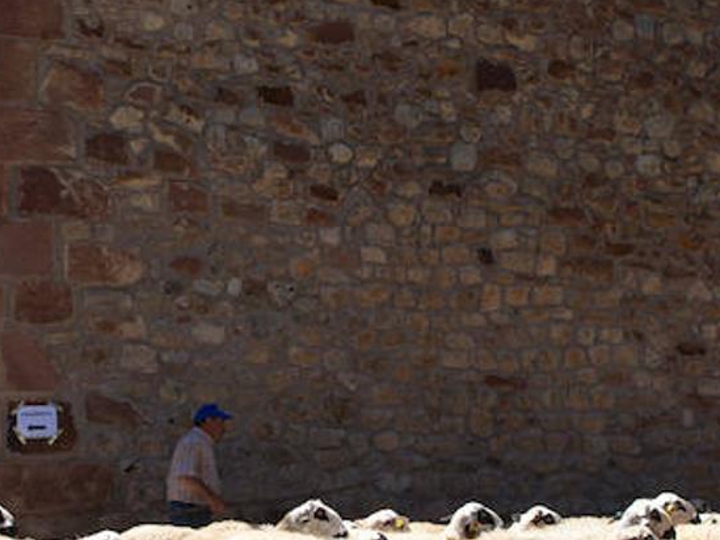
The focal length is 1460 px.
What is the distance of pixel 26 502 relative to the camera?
9599mm

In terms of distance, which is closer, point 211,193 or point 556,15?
point 211,193

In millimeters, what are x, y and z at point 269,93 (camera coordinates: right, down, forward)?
(-684, -1332, 10985)

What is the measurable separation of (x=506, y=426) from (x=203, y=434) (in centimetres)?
329

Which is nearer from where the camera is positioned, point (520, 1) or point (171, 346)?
point (171, 346)

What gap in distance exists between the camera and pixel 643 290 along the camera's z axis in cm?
1301

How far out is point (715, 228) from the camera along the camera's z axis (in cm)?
1366

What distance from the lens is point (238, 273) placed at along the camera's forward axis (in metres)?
10.7

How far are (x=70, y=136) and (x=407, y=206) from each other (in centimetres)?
286

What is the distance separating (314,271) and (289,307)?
0.36 meters

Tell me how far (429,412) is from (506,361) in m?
0.89

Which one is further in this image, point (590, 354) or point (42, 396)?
point (590, 354)

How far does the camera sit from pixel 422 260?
11.6 m

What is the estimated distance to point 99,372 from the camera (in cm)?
998

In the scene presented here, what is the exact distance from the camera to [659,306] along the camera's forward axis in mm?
13102

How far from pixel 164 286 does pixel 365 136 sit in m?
2.13

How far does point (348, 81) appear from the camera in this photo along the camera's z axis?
11.4 meters

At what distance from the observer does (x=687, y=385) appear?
1321 centimetres

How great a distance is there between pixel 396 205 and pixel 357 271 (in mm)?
679

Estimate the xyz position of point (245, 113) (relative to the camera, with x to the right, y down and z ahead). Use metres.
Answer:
(-0.85, -1.17, 10.84)

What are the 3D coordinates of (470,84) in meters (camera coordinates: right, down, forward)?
(0.91, -1.54, 12.10)
